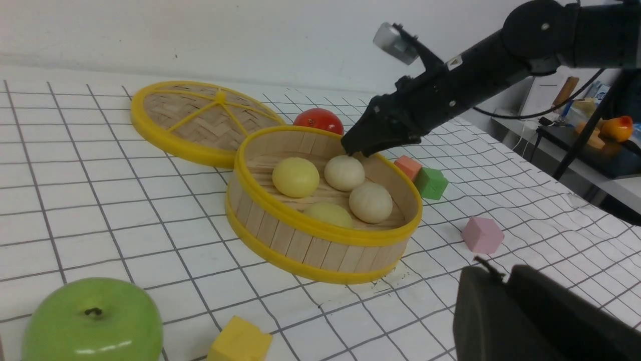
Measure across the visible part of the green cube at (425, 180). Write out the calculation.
Physical span ≈ 4.5 cm
Edges: (416, 176), (443, 190)
Span in the image = sqrt((443 - 416)^2 + (190 - 176)^2) = 30 px
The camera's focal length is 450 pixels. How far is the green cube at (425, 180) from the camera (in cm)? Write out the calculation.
Depth = focal length * physical span / span in the image = 450 * 4.5 / 30 = 67.5 cm
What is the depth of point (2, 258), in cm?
35.4
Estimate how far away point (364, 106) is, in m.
0.961
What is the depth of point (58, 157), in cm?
47.3
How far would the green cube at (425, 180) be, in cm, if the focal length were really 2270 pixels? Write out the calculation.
Depth = focal length * physical span / span in the image = 2270 * 4.5 / 30 = 340.5 cm
